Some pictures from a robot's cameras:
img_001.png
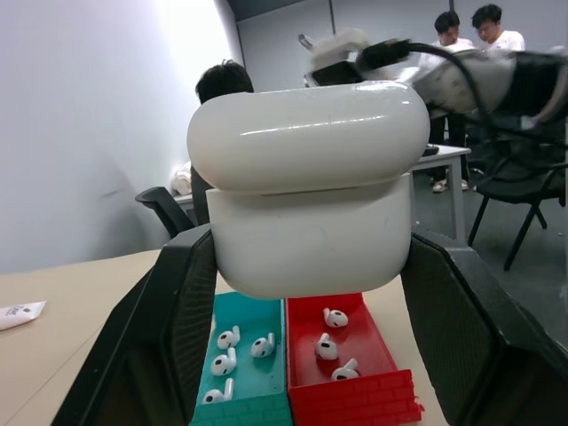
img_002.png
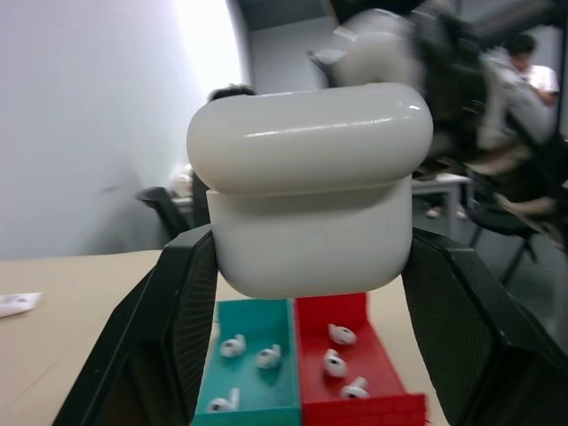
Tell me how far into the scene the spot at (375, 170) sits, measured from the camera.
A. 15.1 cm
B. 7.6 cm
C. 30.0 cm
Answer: B. 7.6 cm
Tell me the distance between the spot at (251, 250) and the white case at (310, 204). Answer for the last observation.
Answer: 1.9 cm
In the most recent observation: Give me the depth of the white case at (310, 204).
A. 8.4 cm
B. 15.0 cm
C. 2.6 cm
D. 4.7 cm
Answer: A. 8.4 cm
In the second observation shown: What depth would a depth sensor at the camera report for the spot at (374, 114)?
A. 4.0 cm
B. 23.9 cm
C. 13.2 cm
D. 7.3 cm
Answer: D. 7.3 cm
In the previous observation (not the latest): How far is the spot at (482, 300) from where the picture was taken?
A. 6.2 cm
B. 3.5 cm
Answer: A. 6.2 cm
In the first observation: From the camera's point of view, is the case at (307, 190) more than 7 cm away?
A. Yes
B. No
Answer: A. Yes
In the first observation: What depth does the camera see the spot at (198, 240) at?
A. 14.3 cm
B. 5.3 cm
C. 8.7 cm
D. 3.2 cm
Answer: C. 8.7 cm
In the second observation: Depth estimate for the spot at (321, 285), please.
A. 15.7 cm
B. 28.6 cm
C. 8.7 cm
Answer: C. 8.7 cm
